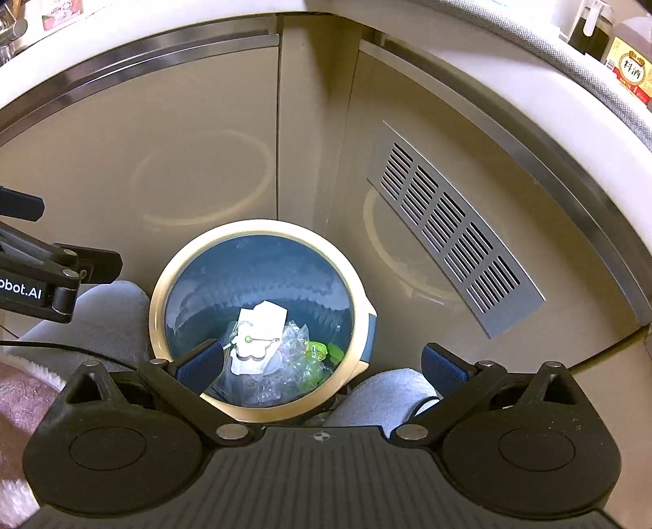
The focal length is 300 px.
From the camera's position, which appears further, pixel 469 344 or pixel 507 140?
pixel 469 344

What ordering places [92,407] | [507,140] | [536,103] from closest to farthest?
[92,407] → [536,103] → [507,140]

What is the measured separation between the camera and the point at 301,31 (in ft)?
0.805

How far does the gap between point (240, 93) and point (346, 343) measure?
351 mm

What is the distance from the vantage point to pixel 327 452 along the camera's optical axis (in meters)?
0.051

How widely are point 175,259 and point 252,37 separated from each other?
0.299m

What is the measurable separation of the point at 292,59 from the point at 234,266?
318 mm

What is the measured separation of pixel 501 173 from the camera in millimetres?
184

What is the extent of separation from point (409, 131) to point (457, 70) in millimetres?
84

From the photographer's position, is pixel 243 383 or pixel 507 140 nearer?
pixel 507 140

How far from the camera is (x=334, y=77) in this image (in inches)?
12.12

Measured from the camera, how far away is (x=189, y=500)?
0.036m

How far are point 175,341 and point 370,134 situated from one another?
0.368 m

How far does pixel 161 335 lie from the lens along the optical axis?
0.348 meters

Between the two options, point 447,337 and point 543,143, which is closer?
point 543,143

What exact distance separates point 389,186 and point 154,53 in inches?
10.82

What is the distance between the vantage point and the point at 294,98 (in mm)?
321

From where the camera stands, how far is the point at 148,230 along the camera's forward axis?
0.346 metres

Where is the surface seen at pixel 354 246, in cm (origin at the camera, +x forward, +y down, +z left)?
(43.7, -4.1, -3.9)

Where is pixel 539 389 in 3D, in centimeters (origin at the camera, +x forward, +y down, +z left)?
(6.6, 3.2, -5.9)

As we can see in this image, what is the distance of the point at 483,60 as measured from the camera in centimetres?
13.3

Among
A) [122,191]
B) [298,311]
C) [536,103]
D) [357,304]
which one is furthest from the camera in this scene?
[298,311]

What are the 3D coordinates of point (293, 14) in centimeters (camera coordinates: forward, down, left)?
(22.3, -26.5, 3.4)
